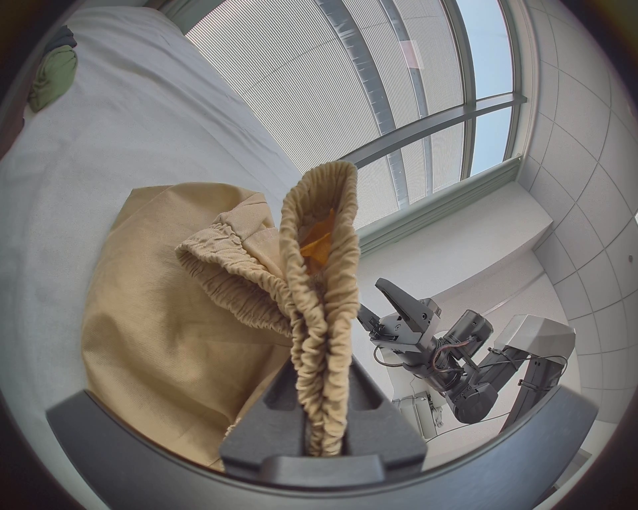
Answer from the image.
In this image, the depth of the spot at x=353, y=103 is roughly 92.1 cm.
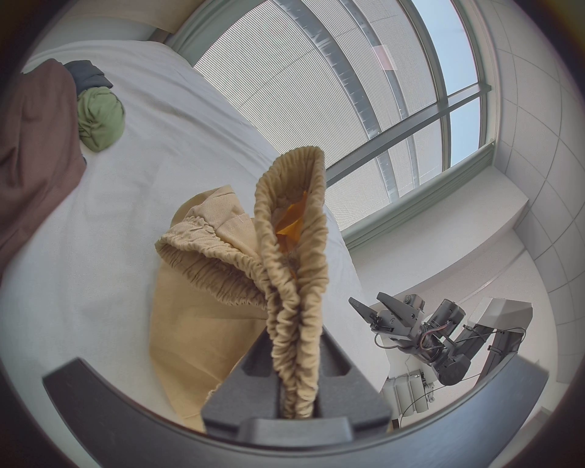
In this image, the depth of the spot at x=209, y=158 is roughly 33.5 cm.
